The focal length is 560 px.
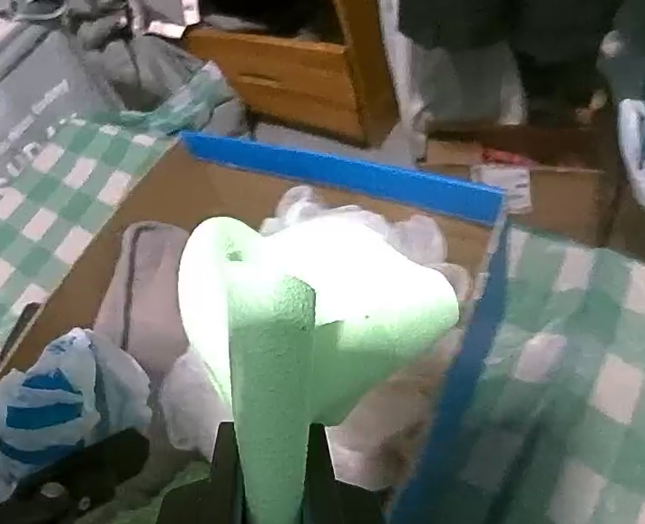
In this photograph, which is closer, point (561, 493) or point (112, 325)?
point (561, 493)

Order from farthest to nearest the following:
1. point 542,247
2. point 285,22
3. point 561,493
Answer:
1. point 285,22
2. point 542,247
3. point 561,493

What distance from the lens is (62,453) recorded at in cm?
15.3

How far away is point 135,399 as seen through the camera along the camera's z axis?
177 millimetres

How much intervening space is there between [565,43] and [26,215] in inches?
22.96

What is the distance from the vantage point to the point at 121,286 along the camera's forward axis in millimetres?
328

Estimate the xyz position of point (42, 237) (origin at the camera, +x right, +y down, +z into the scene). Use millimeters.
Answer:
(-277, -27, 506)

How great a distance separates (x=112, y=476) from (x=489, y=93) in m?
0.775

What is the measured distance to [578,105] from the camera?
2.550ft

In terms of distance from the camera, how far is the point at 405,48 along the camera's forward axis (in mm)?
688

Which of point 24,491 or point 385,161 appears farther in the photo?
point 385,161

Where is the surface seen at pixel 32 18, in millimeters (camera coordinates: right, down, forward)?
(-325, -289, 539)

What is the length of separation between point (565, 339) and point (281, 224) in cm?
18.2

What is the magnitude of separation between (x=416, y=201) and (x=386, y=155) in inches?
27.33

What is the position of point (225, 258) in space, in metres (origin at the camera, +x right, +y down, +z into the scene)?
(-0.023, -0.001, 0.133)

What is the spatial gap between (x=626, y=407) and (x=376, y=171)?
19.9 centimetres

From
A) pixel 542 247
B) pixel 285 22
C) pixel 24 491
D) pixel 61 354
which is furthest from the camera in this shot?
pixel 285 22

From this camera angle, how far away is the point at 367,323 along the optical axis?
0.428 ft

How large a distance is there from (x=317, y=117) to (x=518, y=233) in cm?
64.3

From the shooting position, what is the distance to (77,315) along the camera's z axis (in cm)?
32.0

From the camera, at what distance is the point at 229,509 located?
0.086 m

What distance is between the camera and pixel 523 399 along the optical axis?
0.993 ft

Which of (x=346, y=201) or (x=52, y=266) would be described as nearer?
(x=346, y=201)
